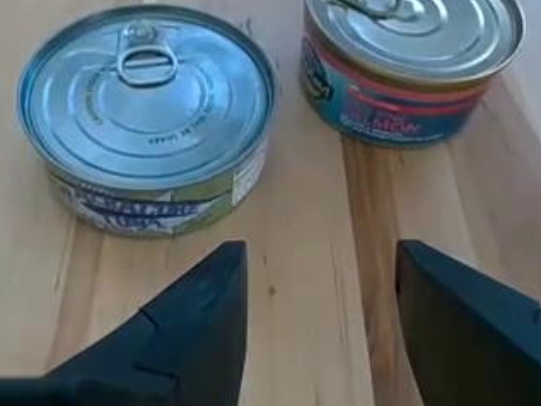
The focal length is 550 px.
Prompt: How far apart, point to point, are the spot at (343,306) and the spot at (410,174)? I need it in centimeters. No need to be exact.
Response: 6

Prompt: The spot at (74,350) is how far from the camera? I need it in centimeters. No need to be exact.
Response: 17

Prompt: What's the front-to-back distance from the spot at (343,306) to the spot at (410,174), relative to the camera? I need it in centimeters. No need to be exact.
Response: 3

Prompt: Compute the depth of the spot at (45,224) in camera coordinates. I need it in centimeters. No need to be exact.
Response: 19

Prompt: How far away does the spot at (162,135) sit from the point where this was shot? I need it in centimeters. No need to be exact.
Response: 18

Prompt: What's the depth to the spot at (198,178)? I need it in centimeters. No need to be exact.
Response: 17

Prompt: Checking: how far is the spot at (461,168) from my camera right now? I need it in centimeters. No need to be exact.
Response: 22

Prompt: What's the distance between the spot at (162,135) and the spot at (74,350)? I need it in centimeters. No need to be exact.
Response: 7

